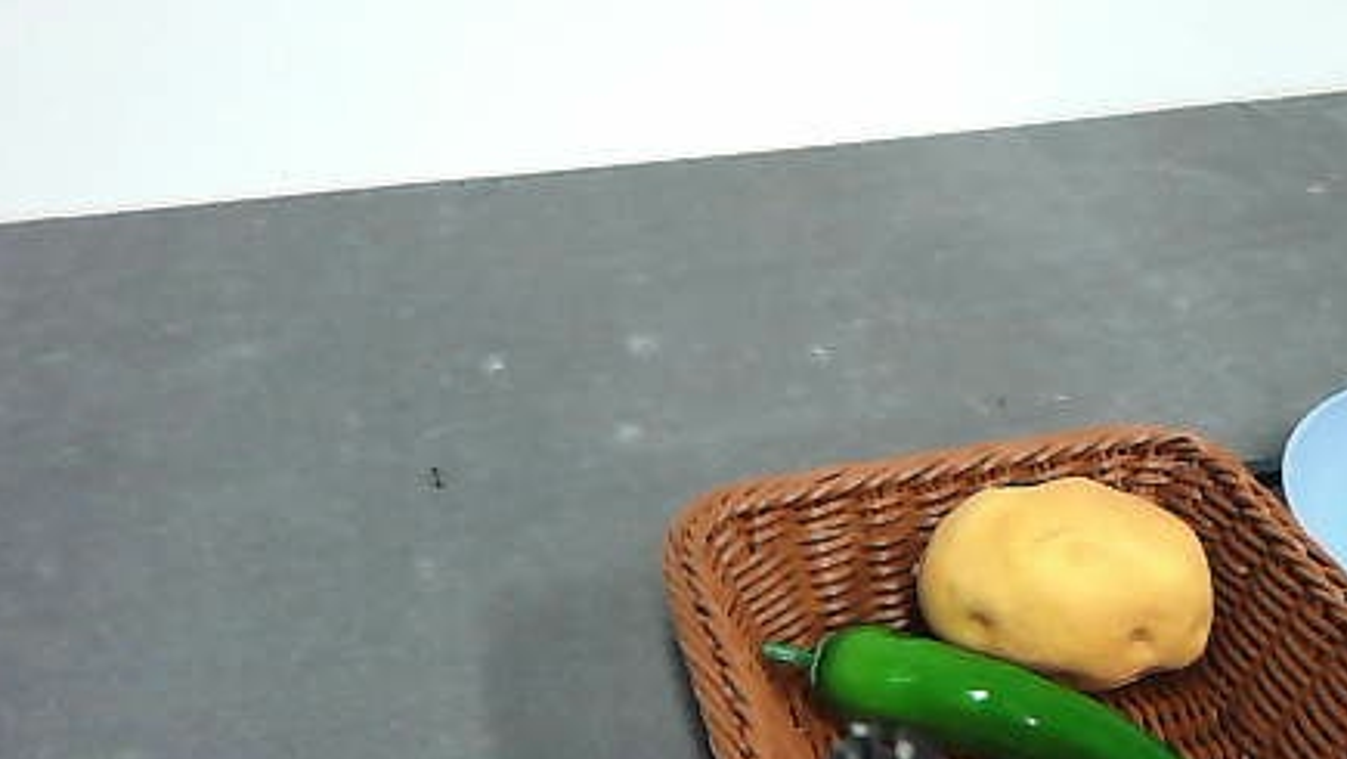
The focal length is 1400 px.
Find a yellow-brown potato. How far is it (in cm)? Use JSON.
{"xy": [1069, 577], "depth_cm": 40.6}
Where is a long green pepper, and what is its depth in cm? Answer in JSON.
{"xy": [980, 707], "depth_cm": 40.1}
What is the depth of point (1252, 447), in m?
0.58
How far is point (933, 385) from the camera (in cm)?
61.2
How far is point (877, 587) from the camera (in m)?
0.46
